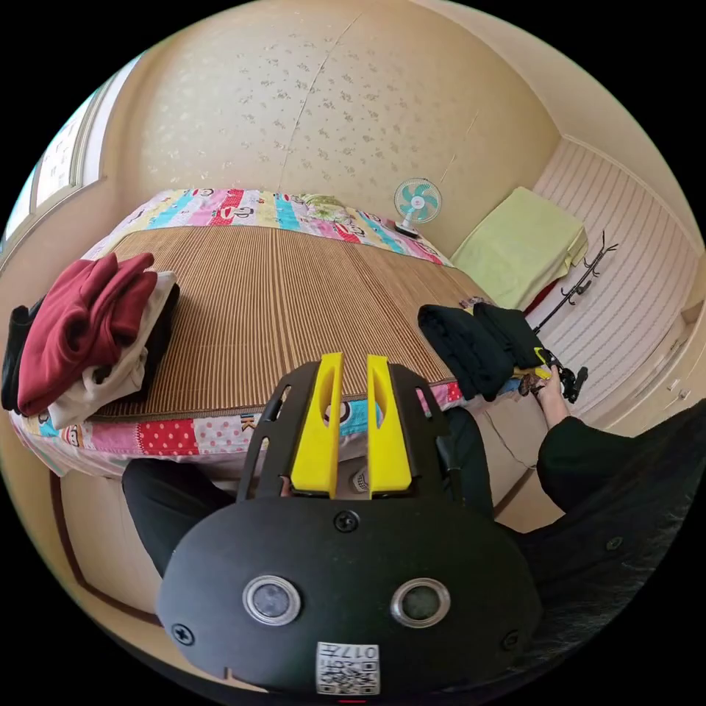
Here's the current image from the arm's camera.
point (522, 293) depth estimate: 1.42 m.
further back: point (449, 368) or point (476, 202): Point (476, 202).
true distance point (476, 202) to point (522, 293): 0.97 m.
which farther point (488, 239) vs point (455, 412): Point (488, 239).
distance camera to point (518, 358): 0.51 m.
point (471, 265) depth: 1.78 m.
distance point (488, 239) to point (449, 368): 1.91 m.
